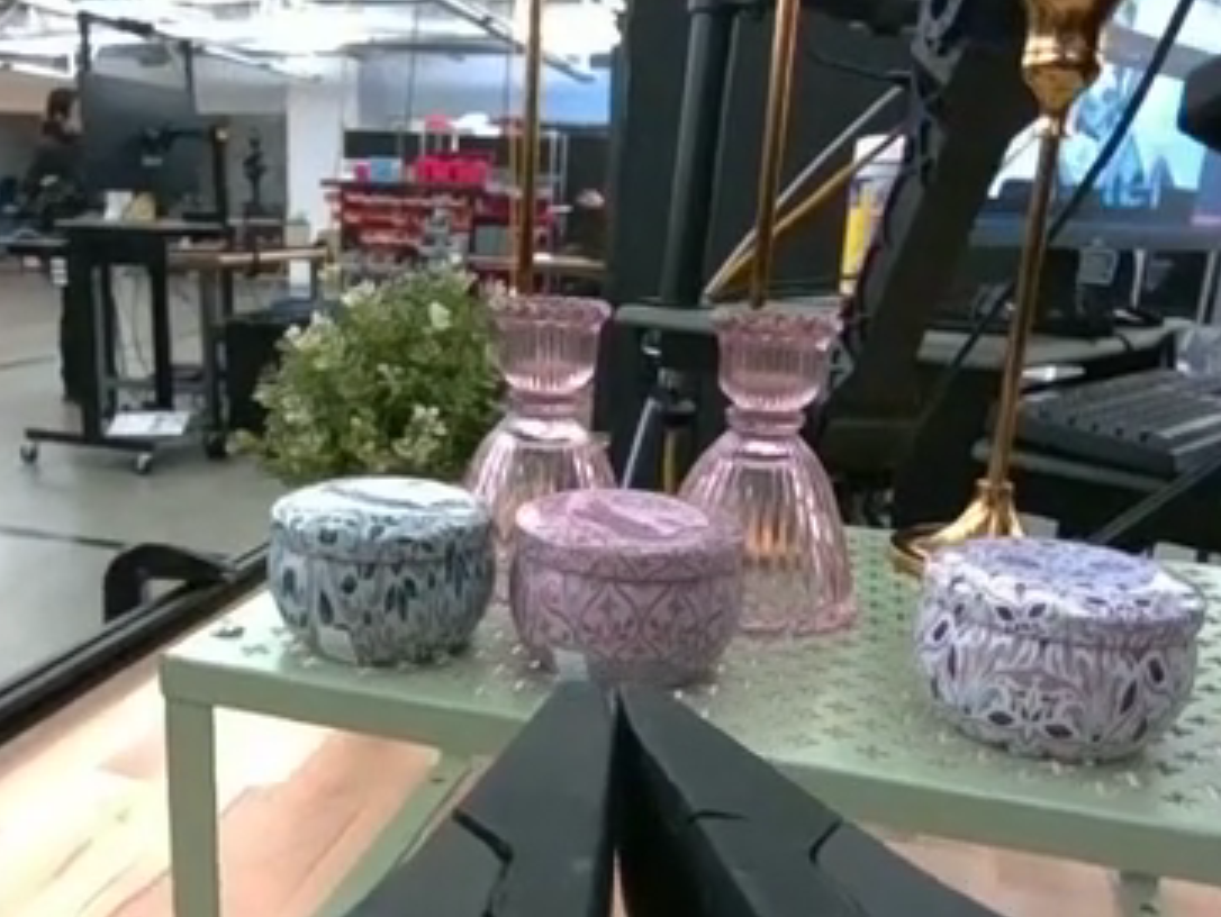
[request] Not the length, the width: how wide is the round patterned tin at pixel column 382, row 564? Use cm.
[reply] 6.6 cm
